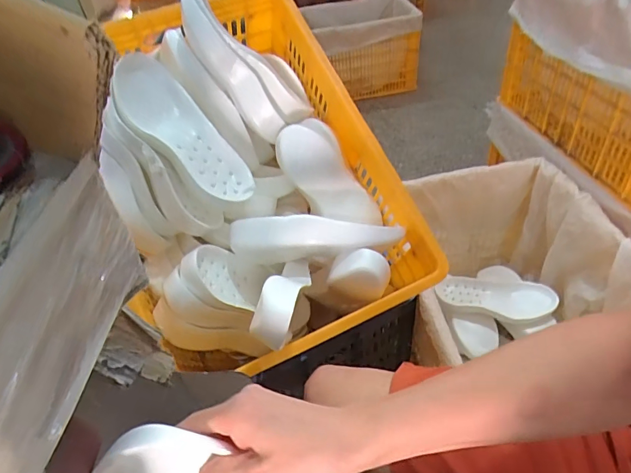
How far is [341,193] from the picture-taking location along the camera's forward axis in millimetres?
755

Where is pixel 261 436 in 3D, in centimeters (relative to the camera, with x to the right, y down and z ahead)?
(-3.7, 13.5, 28.2)

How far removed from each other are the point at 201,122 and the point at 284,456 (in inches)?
22.47

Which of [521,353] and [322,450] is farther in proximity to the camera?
[521,353]

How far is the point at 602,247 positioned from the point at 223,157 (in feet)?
2.705

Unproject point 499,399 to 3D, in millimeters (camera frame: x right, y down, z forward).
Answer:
(134, 120, 305)

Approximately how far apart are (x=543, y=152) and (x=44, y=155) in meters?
1.237

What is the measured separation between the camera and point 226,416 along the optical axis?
293 mm

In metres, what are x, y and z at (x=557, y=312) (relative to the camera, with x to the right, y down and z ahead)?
(0.620, 0.196, 1.069)

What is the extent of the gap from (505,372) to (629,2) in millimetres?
923

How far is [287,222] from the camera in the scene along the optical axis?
0.659m

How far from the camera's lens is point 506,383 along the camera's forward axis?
310 millimetres

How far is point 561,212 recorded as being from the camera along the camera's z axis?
113.7cm

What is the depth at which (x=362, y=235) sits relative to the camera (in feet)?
2.144

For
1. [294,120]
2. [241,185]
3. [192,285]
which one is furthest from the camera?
[294,120]

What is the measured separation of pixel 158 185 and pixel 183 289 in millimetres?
168

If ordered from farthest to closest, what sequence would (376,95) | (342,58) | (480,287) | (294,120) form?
1. (376,95)
2. (342,58)
3. (480,287)
4. (294,120)

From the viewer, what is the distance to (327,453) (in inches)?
11.00

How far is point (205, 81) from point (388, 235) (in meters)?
0.430

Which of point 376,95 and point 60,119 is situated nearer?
point 60,119

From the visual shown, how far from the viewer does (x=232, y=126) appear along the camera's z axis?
775mm

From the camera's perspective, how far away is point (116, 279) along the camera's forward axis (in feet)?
1.027
